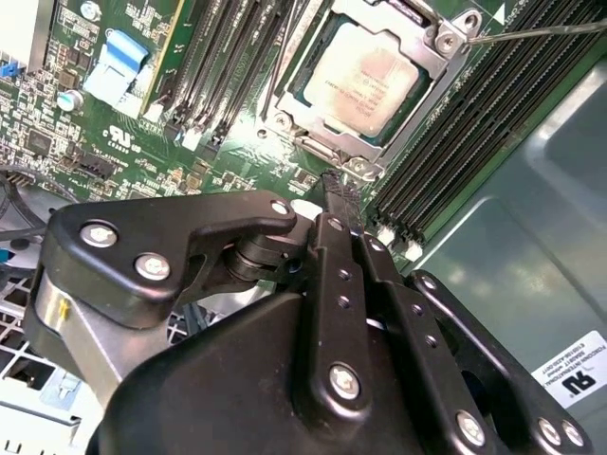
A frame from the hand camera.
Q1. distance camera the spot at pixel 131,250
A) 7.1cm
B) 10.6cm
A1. A

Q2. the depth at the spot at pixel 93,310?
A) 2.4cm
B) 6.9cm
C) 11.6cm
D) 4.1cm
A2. B

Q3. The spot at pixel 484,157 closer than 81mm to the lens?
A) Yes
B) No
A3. B

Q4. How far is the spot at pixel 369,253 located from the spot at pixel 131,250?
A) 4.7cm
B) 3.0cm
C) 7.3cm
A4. C

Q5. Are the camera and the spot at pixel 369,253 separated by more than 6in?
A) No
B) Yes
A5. A

